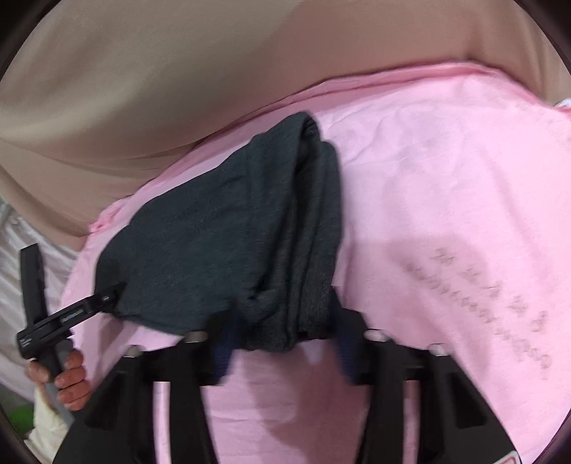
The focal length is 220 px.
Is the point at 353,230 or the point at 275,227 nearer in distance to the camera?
the point at 275,227

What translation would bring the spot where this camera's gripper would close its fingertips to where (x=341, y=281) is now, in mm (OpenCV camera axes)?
(35, -8, 15)

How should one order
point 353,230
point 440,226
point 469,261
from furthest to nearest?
point 353,230 → point 440,226 → point 469,261

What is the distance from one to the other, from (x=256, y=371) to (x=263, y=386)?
0.013 m

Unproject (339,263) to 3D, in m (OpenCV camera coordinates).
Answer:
(0.036, 0.017, 0.152)

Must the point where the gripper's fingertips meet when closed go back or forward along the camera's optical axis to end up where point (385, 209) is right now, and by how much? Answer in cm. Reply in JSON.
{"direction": "forward", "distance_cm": 2.6}

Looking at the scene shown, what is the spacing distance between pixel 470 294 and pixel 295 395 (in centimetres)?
12.4

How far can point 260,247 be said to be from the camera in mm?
131

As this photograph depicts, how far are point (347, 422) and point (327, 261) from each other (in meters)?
0.099

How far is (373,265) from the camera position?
0.453ft

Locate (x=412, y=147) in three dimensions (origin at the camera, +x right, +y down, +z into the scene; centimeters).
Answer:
(11.4, -8.4, 16.7)

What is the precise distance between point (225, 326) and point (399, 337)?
0.095 m

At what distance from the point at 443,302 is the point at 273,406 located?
0.407 ft

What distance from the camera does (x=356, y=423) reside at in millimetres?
88

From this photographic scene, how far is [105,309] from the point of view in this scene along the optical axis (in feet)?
0.614

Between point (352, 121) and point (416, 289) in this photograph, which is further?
point (352, 121)

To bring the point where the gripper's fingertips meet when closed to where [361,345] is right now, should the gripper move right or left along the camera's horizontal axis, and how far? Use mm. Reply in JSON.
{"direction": "right", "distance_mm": 26}

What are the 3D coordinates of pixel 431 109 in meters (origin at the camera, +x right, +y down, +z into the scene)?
(0.155, -0.141, 0.172)

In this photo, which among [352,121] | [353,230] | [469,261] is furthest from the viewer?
[352,121]

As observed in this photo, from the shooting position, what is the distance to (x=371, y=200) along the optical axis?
0.165 m

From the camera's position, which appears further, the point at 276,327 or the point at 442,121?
the point at 442,121

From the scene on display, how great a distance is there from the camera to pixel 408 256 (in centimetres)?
12.9

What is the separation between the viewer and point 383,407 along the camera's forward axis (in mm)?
42

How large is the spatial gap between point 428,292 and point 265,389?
0.121 metres

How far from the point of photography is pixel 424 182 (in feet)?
0.484

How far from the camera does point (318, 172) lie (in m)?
0.148

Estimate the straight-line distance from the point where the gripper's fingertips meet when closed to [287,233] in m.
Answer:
0.040
